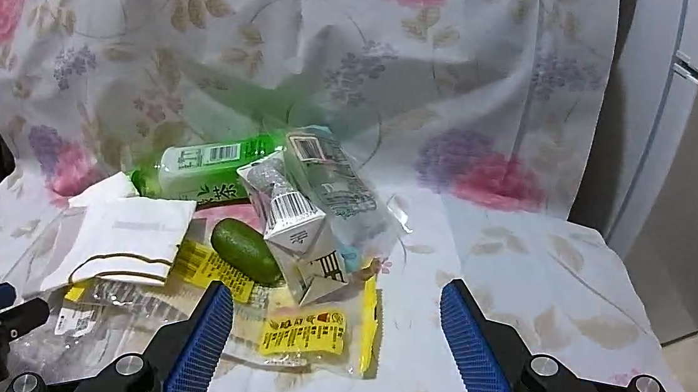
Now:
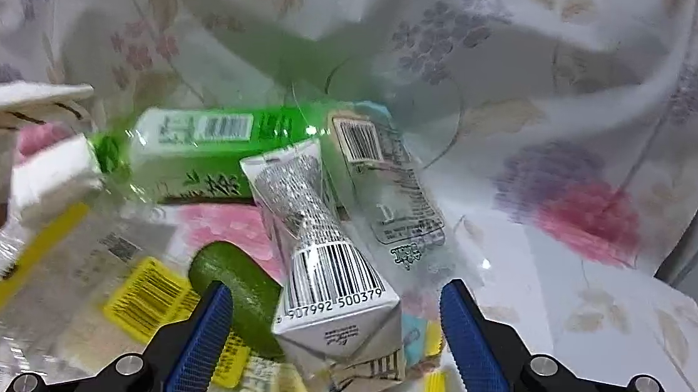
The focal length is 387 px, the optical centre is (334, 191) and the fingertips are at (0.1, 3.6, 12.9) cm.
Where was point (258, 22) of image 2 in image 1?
[235, 82]
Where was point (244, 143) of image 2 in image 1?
[236, 161]
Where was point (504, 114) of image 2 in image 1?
[409, 118]
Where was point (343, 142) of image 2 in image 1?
[296, 150]
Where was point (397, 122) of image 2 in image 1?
[336, 136]
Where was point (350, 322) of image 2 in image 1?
[302, 229]
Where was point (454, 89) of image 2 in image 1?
[371, 107]
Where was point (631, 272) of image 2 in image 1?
[532, 215]
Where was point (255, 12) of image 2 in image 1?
[232, 75]
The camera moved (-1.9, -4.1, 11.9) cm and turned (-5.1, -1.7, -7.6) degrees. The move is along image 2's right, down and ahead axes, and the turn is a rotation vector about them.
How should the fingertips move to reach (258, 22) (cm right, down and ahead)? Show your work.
In image 1: (235, 82)
Lens distortion: too large to triangulate
Depth: about 22.4 cm
Right of the camera: about -4.8 cm
Down from the camera: about -10.7 cm
Offset = (right, down, depth) - fingertips = (-4.8, -10.7, 22.4) - (0.1, 3.6, 12.9) = (-4.9, -14.3, 9.5) cm
Would closing now pinch that exact spot? no
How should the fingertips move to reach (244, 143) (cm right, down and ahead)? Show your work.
In image 1: (236, 161)
Lens distortion: small
Without the rotation = (236, 161) rotated by (5.1, 1.7, 7.6) degrees = (254, 114)
Shift in y = 114 - 143 = -29 px
Pixels from centre = 114 - 191 = -77 px
Depth = (focal length * move down - pixels from centre * move ahead) / shift = (387 * (-4.1) - (-77) * 11.9) / (-29) = (-1586.7 - (-916.3)) / (-29) = -670.4 / (-29) = 23.1 cm
Right of the camera: about -5.5 cm
Down from the camera: about -3.0 cm
Offset = (right, down, depth) - fingertips = (-5.5, -3.0, 23.1) - (0.1, 3.6, 12.9) = (-5.6, -6.6, 10.2) cm
Would closing now pinch that exact spot? no
